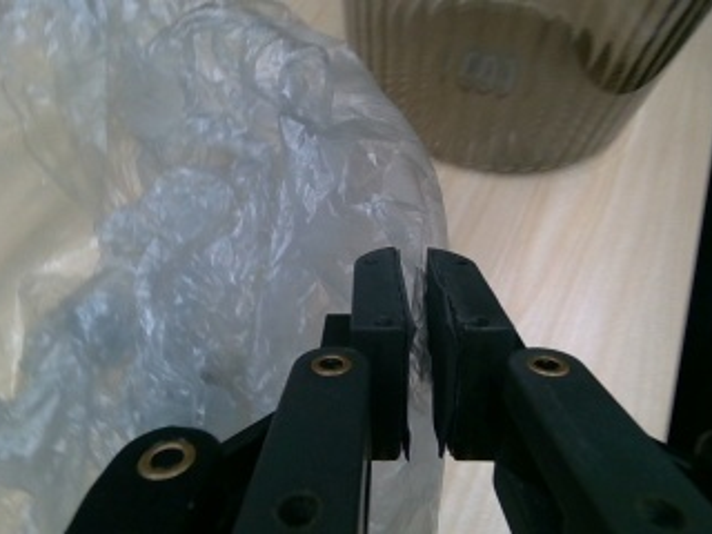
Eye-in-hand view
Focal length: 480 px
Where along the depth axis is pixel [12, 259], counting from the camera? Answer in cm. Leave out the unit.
24.0

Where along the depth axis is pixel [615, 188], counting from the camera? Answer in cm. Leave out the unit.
24.3

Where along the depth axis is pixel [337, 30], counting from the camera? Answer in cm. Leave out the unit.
31.6

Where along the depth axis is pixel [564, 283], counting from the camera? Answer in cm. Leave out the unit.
21.5

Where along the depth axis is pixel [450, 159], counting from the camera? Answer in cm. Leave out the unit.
25.0

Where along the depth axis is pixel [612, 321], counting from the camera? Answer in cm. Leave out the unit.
20.4

